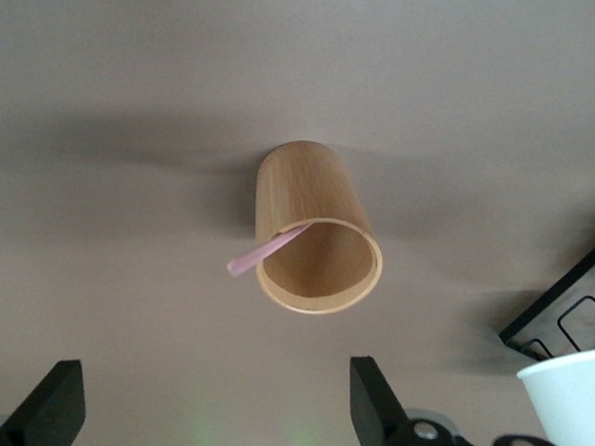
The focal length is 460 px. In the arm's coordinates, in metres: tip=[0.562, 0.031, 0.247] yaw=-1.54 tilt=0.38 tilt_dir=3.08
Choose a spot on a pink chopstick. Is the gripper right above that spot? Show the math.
Pink chopstick: pixel (247, 261)
Where the gripper would land: (242, 131)
Offset right in the picture: about 0.009 m
Offset up in the picture: about -0.009 m
Picture right, in the arm's axes = (cos(yaw), sin(yaw)) = (cos(-1.54), sin(-1.54)) = (0.031, -1.000)
Picture up, in the arm's axes = (-sin(yaw), cos(yaw)) = (1.000, 0.031)
Move = offset right * picture right + offset up * picture up = 0.009 * (0.031, -1.000) + (-0.009) * (1.000, 0.031) = (-0.009, -0.009) m
New position = tip + move = (0.562, 0.031) + (-0.009, -0.009) = (0.553, 0.022) m
Distance to move = sqrt((-0.009)^2 + (-0.009)^2) = 0.013 m
Lined up (within 0.02 m)? 0.013 < 0.02, so yes
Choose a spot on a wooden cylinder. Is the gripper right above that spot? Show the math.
Wooden cylinder: pixel (325, 270)
Where the gripper would land: (242, 131)
Offset right in the picture: about 0.064 m
Offset up in the picture: about -0.079 m
Picture right, in the arm's axes = (cos(yaw), sin(yaw)) = (cos(-1.54), sin(-1.54)) = (0.031, -1.000)
Picture up, in the arm's axes = (-sin(yaw), cos(yaw)) = (1.000, 0.031)
Move = offset right * picture right + offset up * picture up = 0.064 * (0.031, -1.000) + (-0.079) * (1.000, 0.031) = (-0.077, -0.066) m
New position = tip + move = (0.562, 0.031) + (-0.077, -0.066) = (0.485, -0.035) m
Distance to move = sqrt((-0.077)^2 + (-0.066)^2) = 0.101 m
Lined up (within 0.02 m)? 0.101 >= 0.02, so no
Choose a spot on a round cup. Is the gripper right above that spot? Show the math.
Round cup: pixel (572, 390)
Where the gripper would land: (242, 131)
Offset right in the picture: about 0.269 m
Offset up in the picture: about -0.183 m
Picture right, in the arm's axes = (cos(yaw), sin(yaw)) = (cos(-1.54), sin(-1.54)) = (0.031, -1.000)
Picture up, in the arm's axes = (-sin(yaw), cos(yaw)) = (1.000, 0.031)
Move = offset right * picture right + offset up * picture up = 0.269 * (0.031, -1.000) + (-0.183) * (1.000, 0.031) = (-0.175, -0.275) m
New position = tip + move = (0.562, 0.031) + (-0.175, -0.275) = (0.387, -0.244) m
Distance to move = sqrt((-0.175)^2 + (-0.275)^2) = 0.326 m
Lined up (within 0.02 m)? 0.326 >= 0.02, so no
